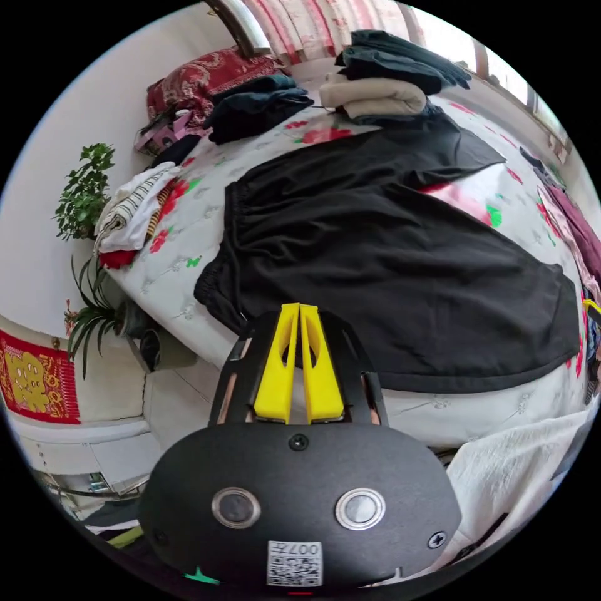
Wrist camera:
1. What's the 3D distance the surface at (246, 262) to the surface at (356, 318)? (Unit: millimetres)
About 181 millimetres
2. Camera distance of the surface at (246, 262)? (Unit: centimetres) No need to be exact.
About 26 centimetres
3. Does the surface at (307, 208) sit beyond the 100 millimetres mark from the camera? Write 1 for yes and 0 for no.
1
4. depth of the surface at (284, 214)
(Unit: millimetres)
About 266 millimetres
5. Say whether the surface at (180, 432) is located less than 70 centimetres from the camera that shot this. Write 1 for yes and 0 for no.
0
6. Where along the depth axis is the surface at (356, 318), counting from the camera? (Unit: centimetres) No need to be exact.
About 21 centimetres
